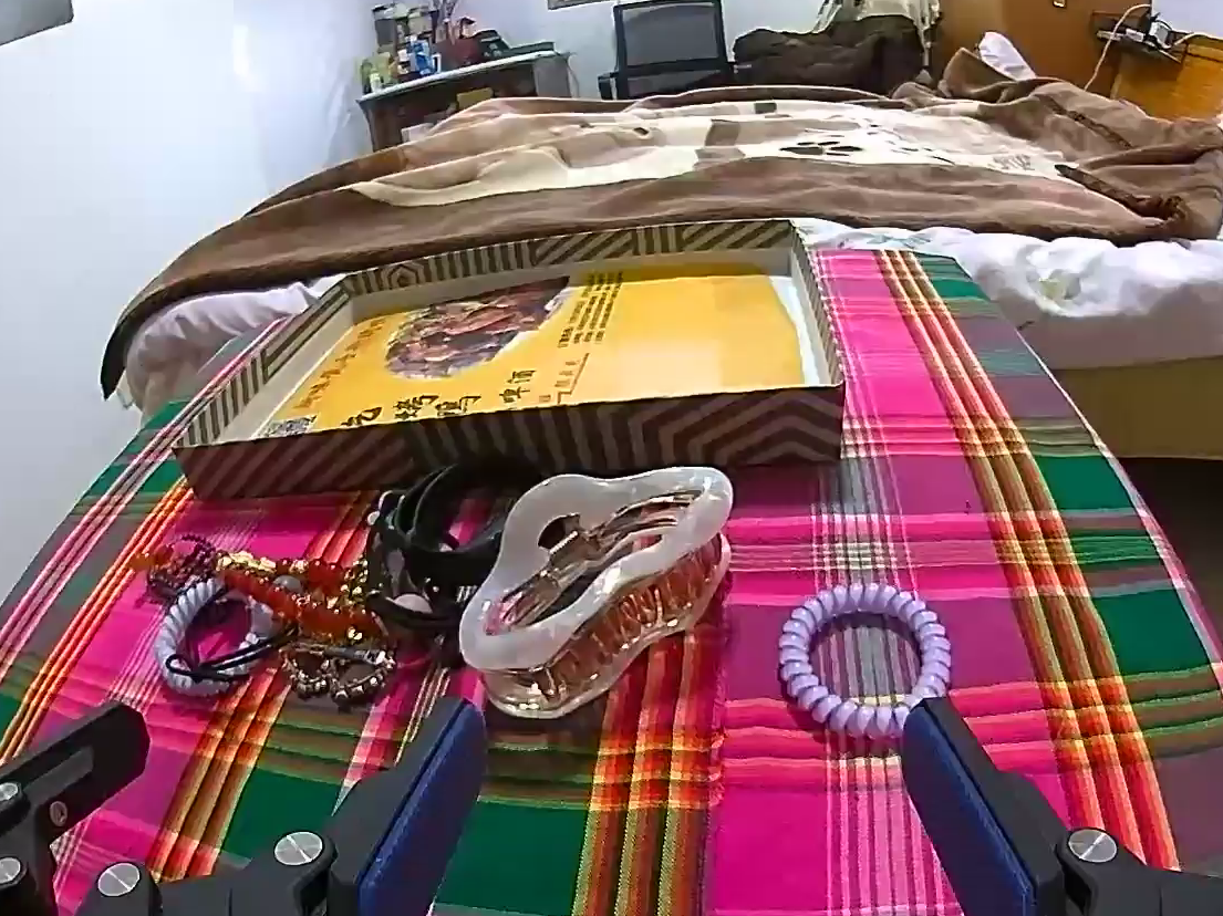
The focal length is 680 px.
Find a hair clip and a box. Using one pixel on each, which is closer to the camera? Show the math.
Hair clip: at (604, 566), depth: about 19.2 cm
Box: at (229, 457), depth: about 27.0 cm
Comparison: 19.2 < 27.0
Answer: hair clip
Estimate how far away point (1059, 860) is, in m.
0.069
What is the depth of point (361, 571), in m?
0.226
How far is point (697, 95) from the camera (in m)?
1.583
